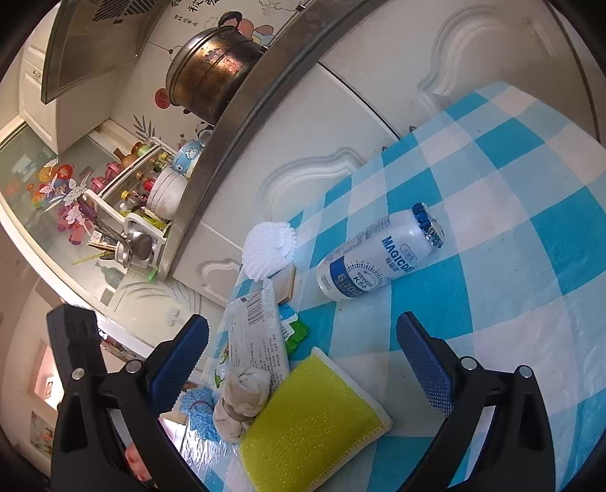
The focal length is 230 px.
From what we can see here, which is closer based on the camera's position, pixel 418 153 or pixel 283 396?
pixel 283 396

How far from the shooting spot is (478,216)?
0.422 feet

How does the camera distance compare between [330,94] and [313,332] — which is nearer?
[313,332]

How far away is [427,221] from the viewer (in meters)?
0.127

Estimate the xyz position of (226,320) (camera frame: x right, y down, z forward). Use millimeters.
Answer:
(-149, 133, 412)

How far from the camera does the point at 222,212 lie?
1.535ft

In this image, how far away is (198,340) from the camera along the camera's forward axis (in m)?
0.095

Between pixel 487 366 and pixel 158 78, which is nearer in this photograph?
pixel 487 366

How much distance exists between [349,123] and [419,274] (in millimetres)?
239

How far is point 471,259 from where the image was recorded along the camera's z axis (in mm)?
120

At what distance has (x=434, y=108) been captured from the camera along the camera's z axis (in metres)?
0.236

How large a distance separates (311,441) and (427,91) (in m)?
0.379

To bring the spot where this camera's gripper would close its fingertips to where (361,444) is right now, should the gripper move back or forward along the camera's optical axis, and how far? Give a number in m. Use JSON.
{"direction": "back", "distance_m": 0.040}

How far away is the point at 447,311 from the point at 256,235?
0.268 metres

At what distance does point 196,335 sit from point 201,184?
14.31 inches

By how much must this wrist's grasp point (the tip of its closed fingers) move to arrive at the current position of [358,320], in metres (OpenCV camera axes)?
(0.041, 0.018, 0.043)

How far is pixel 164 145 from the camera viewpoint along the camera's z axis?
0.772 metres

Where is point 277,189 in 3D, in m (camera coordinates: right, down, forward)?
(-0.049, -0.108, 0.401)

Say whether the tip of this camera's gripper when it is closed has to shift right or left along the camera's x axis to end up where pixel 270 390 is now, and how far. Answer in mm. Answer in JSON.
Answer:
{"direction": "left", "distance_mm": 30}

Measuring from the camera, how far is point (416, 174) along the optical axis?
0.694 ft

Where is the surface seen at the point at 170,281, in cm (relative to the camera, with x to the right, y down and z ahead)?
(-54.3, 12.5, 82.5)

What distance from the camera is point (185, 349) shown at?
8.3 cm

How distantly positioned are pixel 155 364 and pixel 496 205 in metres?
0.208

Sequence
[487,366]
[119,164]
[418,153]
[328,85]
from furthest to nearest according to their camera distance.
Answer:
1. [119,164]
2. [328,85]
3. [418,153]
4. [487,366]

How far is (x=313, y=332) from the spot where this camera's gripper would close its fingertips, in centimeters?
8.6

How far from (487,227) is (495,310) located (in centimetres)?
5.8

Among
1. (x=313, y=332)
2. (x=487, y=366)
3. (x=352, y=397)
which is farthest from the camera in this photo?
(x=313, y=332)
